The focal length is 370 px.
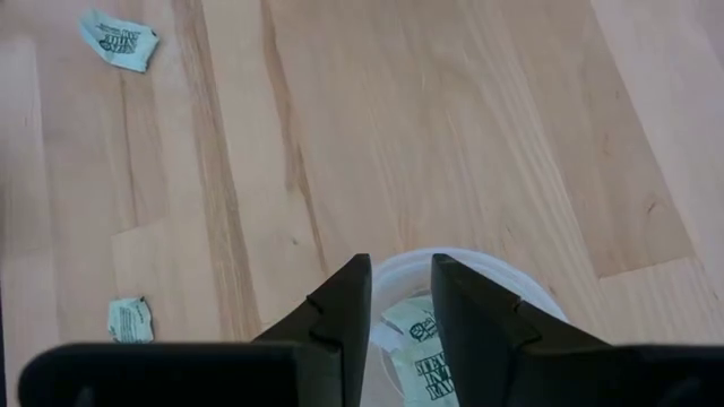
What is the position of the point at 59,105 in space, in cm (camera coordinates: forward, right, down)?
(26.6, -22.4, -7.4)

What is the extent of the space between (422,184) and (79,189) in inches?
9.24

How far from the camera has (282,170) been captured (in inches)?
8.92

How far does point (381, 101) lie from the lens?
0.22m

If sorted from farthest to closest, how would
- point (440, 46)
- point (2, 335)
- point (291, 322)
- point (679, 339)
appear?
point (2, 335), point (440, 46), point (679, 339), point (291, 322)

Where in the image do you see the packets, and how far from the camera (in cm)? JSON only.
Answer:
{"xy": [424, 338], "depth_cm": 18.4}

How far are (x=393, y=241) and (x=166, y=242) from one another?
0.14m

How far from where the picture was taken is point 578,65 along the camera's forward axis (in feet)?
0.67

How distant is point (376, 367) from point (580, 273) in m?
0.12

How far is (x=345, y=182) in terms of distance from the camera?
21.8 centimetres

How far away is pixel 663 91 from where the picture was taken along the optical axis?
194mm

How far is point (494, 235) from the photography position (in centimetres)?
19.9

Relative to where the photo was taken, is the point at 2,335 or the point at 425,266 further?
the point at 2,335

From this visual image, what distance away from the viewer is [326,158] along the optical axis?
0.730ft

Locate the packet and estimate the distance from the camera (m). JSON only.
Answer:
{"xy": [119, 36], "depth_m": 0.259}

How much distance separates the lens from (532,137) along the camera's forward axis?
203 mm

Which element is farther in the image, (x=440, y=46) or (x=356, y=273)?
(x=440, y=46)

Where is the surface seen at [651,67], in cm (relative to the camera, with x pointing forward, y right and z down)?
(19.7, 15.5, -7.5)

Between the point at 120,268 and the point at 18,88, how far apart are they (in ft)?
0.56
